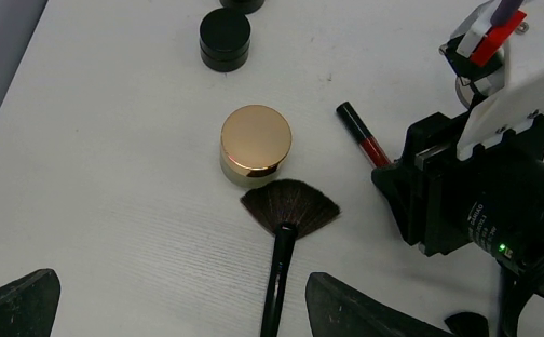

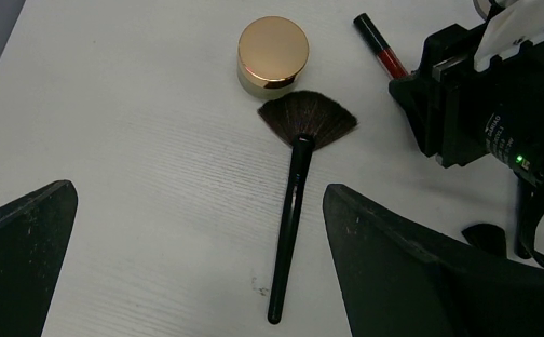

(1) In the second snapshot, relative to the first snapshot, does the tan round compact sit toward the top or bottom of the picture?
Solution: top
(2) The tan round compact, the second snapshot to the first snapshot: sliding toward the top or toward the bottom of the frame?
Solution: toward the bottom
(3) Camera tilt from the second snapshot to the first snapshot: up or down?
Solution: up
